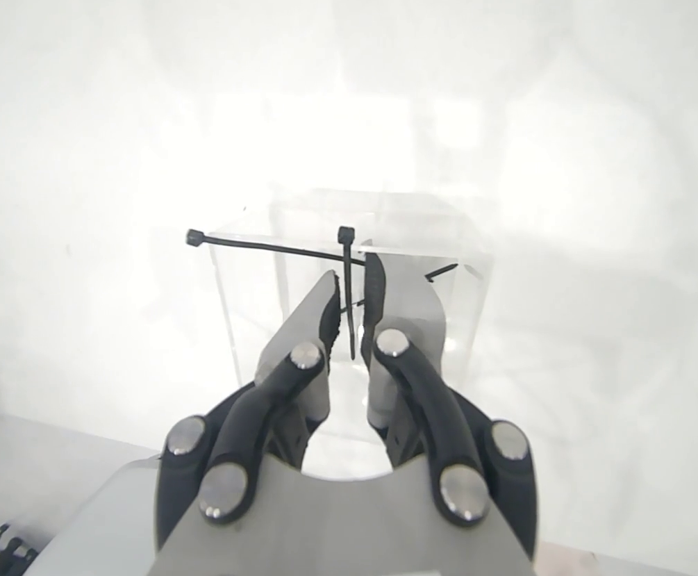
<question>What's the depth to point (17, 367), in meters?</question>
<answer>0.252 meters or so.</answer>
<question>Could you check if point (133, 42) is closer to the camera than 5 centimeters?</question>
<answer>no</answer>
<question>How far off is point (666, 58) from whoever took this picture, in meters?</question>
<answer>Close to 0.091 meters.</answer>
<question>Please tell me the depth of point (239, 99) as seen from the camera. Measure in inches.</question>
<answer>About 4.8 inches from the camera.</answer>
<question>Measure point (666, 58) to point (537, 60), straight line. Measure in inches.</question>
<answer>They're about 1.4 inches apart.</answer>
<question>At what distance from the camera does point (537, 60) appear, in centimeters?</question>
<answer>Maybe 9.8 centimeters.</answer>
